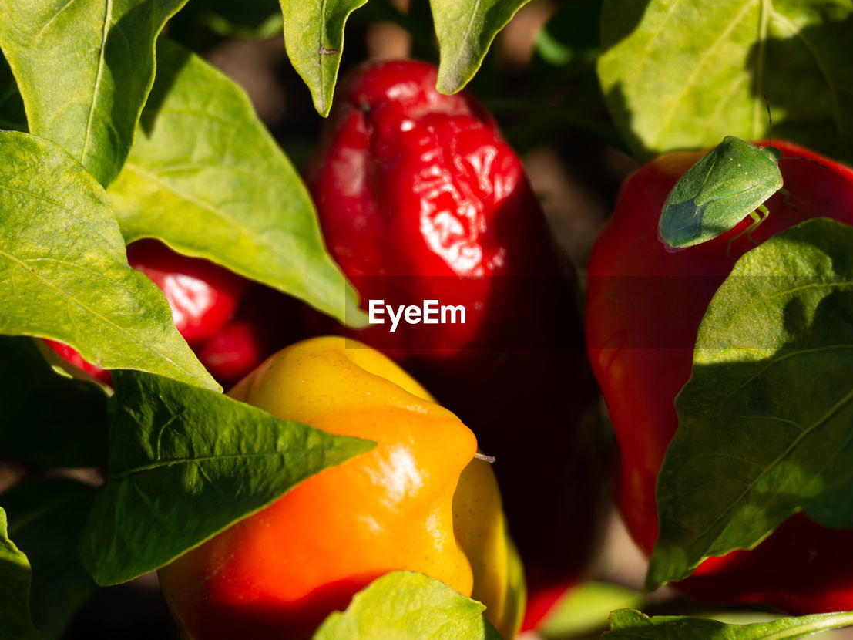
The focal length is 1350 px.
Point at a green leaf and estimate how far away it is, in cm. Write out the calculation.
Location: (189, 473)
Edge pixels: (86, 526), (373, 442)
Size in the image = √((373 - 86)² + (526 - 442)²) = 299 px
True size ≈ 2.8 cm
Distance = focal length · true size / size in the image = 1350 · 2.8 / 299 = 12.6 cm
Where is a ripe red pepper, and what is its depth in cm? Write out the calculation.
Location: (505, 283)
Edge pixels: (367, 65), (584, 567)
Size in the image = √((584 - 367)² + (567 - 65)²) = 547 px
True size ≈ 6.4 cm
Distance = focal length · true size / size in the image = 1350 · 6.4 / 547 = 15.8 cm
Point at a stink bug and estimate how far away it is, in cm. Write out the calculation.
Location: (720, 193)
Edge pixels: (661, 237), (778, 149)
Size in the image = √((778 - 661)² + (237 - 149)²) = 146 px
True size ≈ 1.5 cm
Distance = focal length · true size / size in the image = 1350 · 1.5 / 146 = 13.9 cm
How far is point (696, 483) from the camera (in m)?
0.129
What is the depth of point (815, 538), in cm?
14.2
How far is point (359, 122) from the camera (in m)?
0.156
